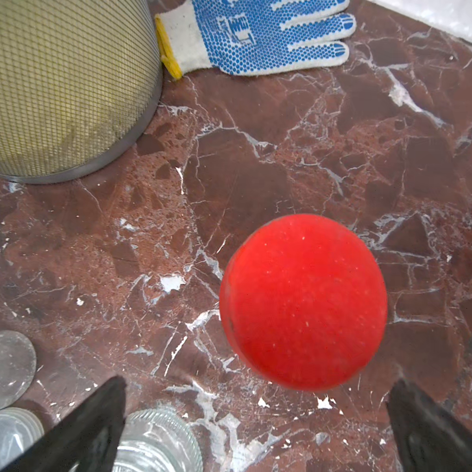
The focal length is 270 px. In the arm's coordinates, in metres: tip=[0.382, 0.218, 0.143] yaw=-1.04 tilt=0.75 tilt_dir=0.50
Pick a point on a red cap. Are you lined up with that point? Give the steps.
Red cap: pixel (305, 299)
Where the gripper would land, going straight down: (257, 387)
Gap right in the picture ~ 0.019 m
Gap up in the picture ~ 0.030 m
Picture right, in the arm's axes = (cos(yaw), sin(yaw)) = (cos(-1.04), sin(-1.04)) = (0.506, -0.862)
Picture up, in the arm's axes = (-sin(yaw), cos(yaw)) = (0.862, 0.506)
Move = gap right * picture right + gap up * picture up = 0.019 * (0.506, -0.862) + 0.030 * (0.862, 0.506) = (0.035, -0.001) m
New position = tip + move = (0.382, 0.218) + (0.035, -0.001) = (0.417, 0.217) m
Length of the move = sqrt(0.035**2 + (-0.001)**2) = 0.035 m
Lined up (within 0.02 m)? 0.035 >= 0.02, so no
